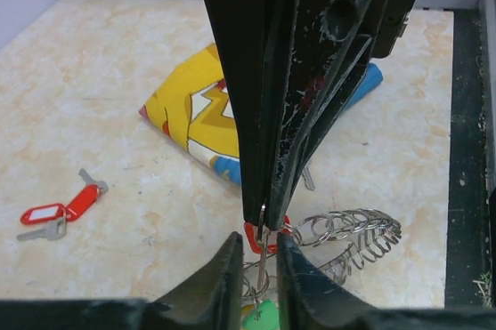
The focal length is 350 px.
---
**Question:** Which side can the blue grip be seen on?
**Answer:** right

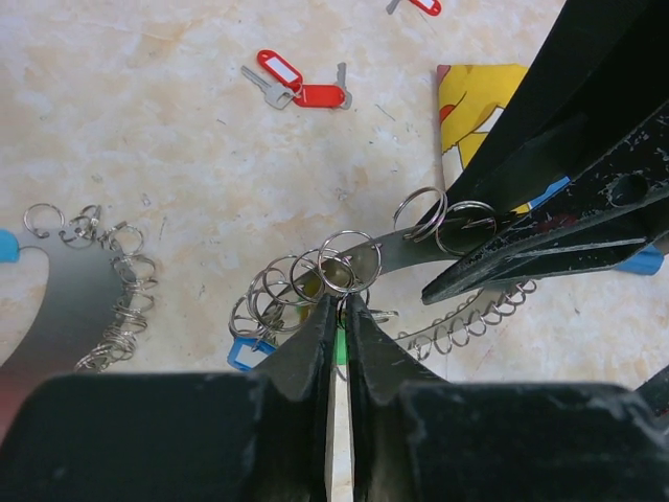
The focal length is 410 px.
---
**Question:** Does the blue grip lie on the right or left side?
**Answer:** left

